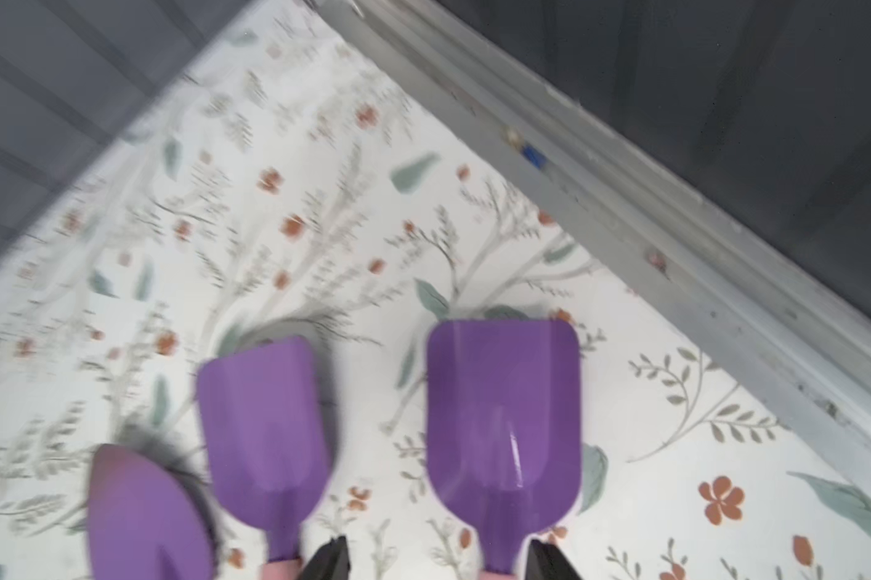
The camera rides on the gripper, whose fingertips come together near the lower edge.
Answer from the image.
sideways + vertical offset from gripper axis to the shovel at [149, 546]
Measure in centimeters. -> 16.0 cm left, 11.1 cm down
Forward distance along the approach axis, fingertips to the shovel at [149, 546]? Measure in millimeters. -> 89 mm
